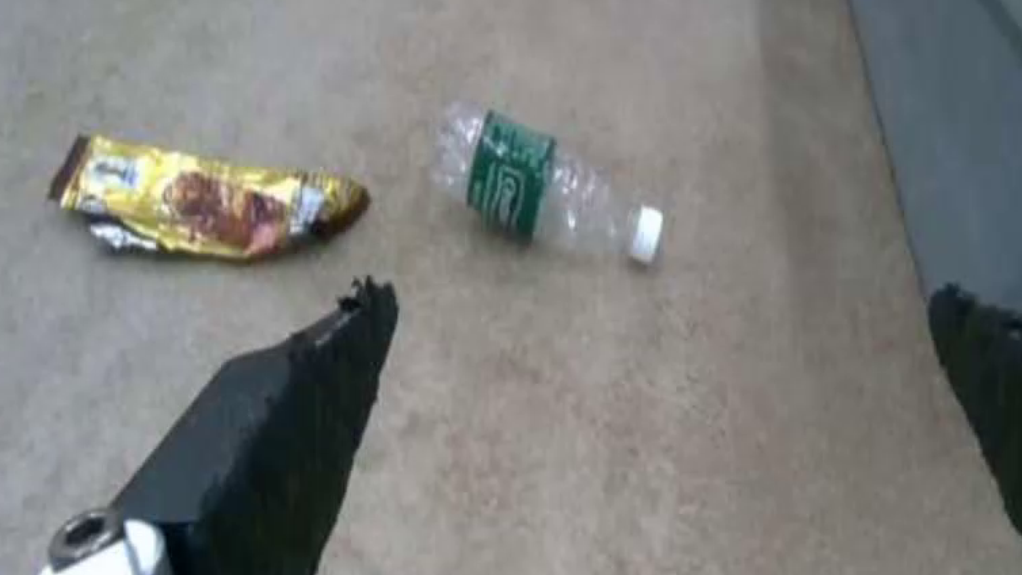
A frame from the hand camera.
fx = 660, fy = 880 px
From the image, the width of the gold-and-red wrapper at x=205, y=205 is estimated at 7.1 centimeters.
